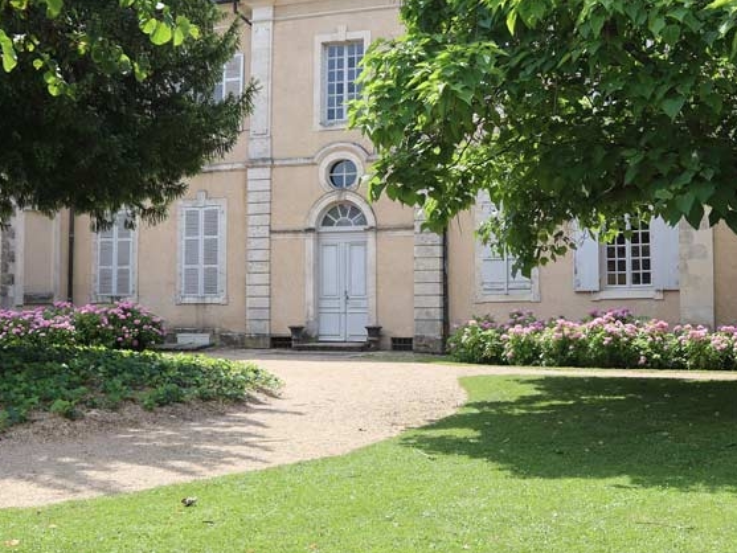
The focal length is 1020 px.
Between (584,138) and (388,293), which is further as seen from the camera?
(388,293)

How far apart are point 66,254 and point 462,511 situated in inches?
684

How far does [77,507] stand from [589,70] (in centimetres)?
454

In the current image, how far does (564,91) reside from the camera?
8.01 m

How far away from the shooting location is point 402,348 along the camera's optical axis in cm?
1841

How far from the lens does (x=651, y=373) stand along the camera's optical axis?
13.7 metres

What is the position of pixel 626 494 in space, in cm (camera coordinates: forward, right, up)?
(580, 146, -122)

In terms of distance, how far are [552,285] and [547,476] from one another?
10.9 meters

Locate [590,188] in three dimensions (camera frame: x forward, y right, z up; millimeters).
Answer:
(8324, 1839, 728)

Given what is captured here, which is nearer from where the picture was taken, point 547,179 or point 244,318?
point 547,179

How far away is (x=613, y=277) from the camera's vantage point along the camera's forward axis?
16969 millimetres

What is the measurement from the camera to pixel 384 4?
61.0 ft

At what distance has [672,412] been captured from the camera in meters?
9.36

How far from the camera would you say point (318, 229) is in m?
19.2

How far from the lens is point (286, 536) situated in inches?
193

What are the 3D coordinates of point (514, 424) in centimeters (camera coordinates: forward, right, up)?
(897, 127, -128)

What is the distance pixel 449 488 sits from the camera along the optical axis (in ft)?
19.7

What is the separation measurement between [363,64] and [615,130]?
2462mm

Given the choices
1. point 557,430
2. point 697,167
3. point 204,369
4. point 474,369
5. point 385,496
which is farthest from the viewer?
point 474,369

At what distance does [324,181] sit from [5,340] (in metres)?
7.09

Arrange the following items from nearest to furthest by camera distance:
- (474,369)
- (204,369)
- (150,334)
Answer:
1. (204,369)
2. (474,369)
3. (150,334)

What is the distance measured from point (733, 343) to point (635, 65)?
8.21 meters
